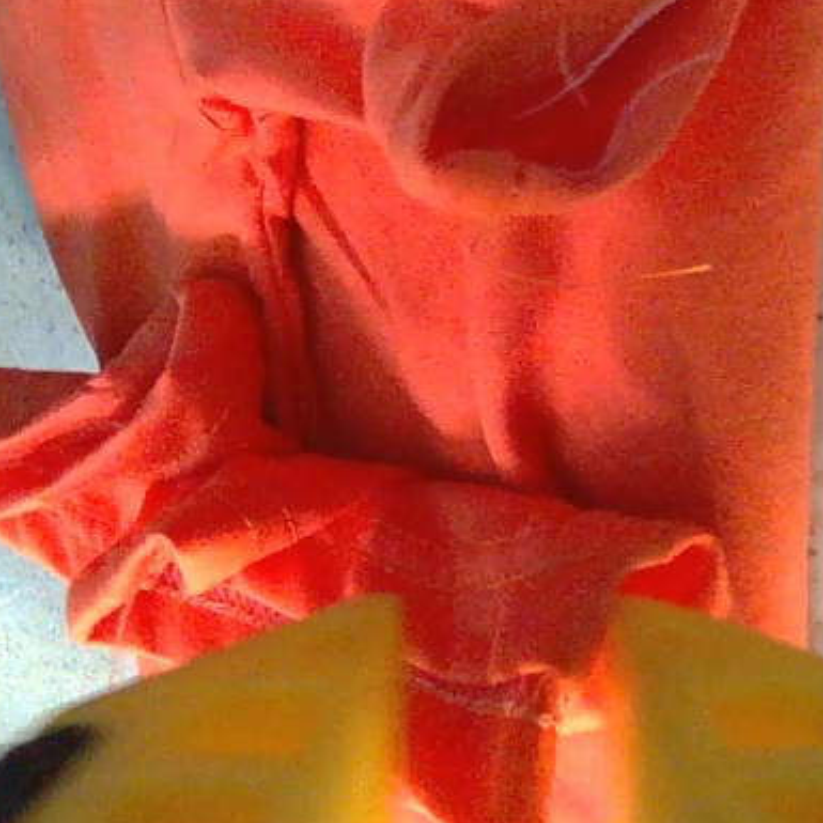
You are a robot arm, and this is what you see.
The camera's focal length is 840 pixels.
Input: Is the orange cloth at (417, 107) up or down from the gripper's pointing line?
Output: Up.
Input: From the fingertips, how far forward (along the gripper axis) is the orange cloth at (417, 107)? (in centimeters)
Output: Approx. 3.3 centimeters.
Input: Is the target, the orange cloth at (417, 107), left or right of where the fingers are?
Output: Left.
